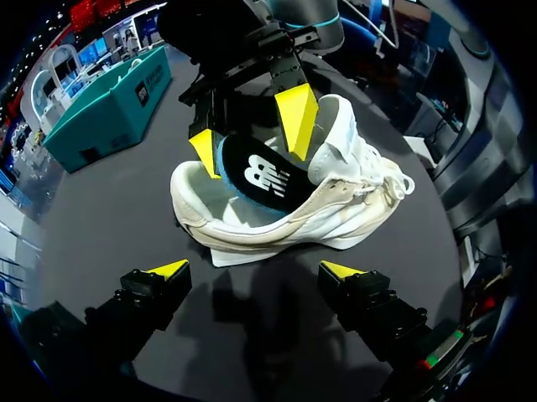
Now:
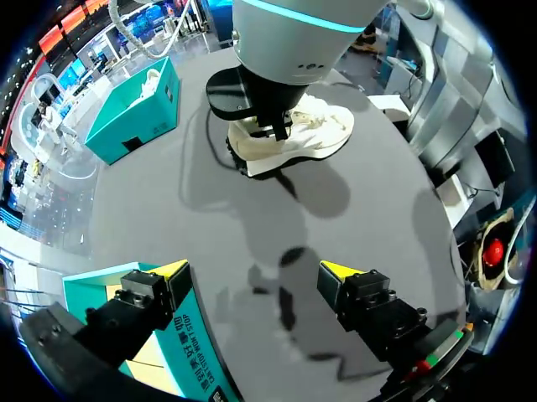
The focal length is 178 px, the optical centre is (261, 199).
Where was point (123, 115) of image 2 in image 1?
[80, 114]
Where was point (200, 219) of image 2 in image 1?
hidden
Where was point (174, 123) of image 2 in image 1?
[138, 136]
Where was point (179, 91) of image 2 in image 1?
[164, 93]
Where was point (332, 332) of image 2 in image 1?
out of view
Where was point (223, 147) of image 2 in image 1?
hidden
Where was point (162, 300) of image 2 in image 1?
on the gripper
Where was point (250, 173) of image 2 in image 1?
[215, 262]
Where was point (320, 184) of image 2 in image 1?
hidden
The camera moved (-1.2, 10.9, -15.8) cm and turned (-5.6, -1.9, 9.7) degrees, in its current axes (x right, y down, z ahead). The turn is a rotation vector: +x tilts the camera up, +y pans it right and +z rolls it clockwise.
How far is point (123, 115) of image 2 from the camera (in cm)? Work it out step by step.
In image 1: (80, 114)
Lens distortion: too large to triangulate
Estimated depth ~ 32.8 cm
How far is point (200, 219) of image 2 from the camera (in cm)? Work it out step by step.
In image 1: hidden, so can't triangulate
Estimated depth ~ 33.7 cm
